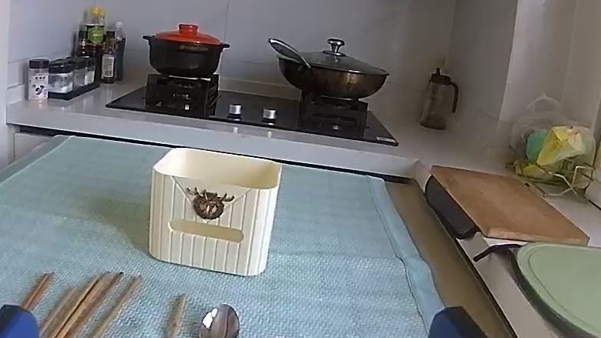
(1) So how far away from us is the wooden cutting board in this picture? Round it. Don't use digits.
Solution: Seventy-two centimetres.
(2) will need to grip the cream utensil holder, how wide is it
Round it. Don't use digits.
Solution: Sixteen centimetres.
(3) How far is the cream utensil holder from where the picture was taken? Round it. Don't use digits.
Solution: Fifty-nine centimetres.
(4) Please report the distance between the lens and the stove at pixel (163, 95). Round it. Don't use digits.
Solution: One hundred thirty-one centimetres.
